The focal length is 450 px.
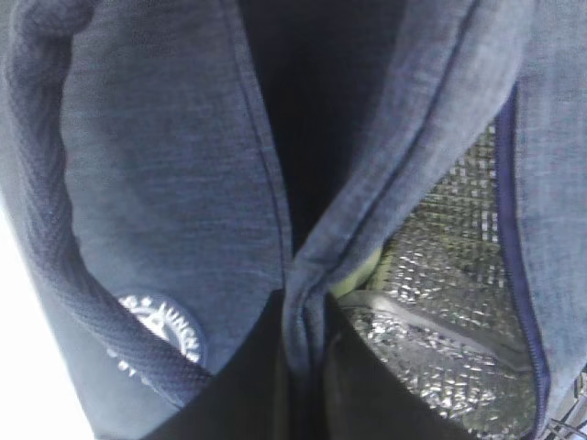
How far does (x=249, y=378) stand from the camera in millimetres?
77

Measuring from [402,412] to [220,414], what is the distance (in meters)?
0.027

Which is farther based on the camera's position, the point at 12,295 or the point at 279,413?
the point at 12,295

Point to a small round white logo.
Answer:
(165, 329)

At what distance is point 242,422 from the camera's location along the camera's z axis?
0.064 meters

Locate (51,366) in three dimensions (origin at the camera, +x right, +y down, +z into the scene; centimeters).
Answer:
(-11.1, 7.4, 20.8)

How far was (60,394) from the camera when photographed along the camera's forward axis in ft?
0.699

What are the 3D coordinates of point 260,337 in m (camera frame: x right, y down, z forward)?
(-0.007, 0.027, 0.092)

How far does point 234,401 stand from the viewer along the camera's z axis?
70 mm

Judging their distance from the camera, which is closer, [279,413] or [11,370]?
[279,413]

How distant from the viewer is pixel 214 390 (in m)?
0.074

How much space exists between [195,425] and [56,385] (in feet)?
0.605

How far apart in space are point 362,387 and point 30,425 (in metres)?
0.200

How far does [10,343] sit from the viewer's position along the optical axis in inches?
7.79

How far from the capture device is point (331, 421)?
0.217ft

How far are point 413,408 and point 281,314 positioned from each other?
3.8 cm

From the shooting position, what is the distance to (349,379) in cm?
7.7
